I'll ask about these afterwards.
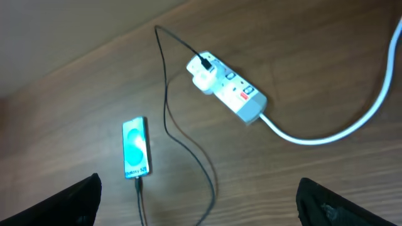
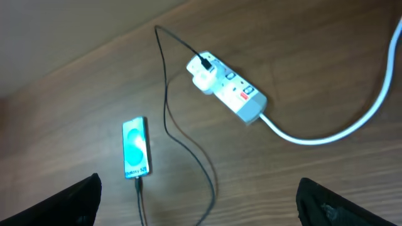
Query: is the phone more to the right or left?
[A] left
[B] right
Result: [A]
